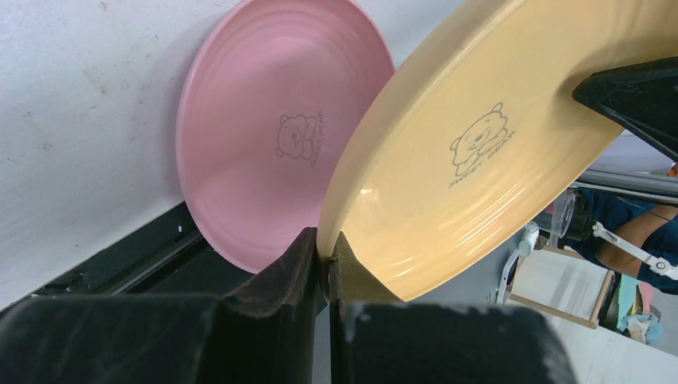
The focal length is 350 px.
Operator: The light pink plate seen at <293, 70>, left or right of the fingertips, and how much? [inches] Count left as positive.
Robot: +1.0
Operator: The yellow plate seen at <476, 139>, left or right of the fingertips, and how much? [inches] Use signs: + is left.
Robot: -2.8
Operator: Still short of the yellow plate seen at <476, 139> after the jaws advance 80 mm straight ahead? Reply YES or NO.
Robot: NO
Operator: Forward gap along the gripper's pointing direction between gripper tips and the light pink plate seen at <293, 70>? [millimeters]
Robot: 134
